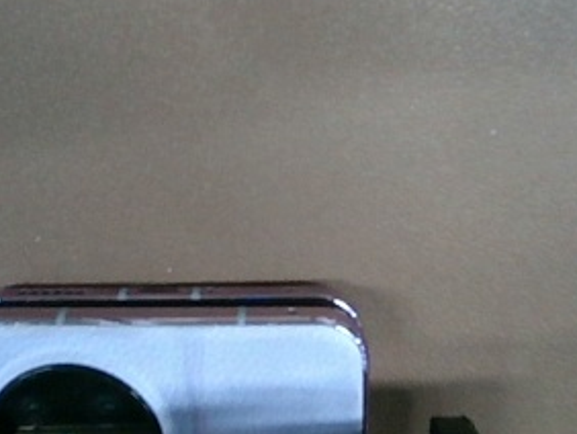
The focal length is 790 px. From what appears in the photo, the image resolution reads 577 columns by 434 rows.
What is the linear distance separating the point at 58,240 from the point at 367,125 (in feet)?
0.20

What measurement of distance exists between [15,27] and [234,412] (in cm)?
7.8

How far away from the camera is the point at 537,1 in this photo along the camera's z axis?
13.8cm

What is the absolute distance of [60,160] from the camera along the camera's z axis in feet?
0.48

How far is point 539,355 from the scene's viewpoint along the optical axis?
16.1 centimetres

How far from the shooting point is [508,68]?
14.2cm

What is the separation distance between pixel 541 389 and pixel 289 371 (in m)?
0.06

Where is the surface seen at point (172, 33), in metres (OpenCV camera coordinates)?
(-0.021, -0.033, 0.138)

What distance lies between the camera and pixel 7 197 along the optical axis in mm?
147

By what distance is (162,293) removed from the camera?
0.15 meters

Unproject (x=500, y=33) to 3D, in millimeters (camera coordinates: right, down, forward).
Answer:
(38, -33, 140)

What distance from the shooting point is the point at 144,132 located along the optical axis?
14.4 centimetres

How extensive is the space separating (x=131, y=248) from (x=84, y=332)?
2.1 cm

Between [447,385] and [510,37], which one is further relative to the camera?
[447,385]

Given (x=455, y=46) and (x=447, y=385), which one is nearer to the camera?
(x=455, y=46)

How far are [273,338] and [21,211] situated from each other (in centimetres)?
5.4

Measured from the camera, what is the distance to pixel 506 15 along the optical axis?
0.14 m

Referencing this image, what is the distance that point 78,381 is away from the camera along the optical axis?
0.14 metres

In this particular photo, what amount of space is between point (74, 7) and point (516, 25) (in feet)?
0.26

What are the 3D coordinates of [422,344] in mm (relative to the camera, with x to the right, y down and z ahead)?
(26, 25, 159)

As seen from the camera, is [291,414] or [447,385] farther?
[447,385]
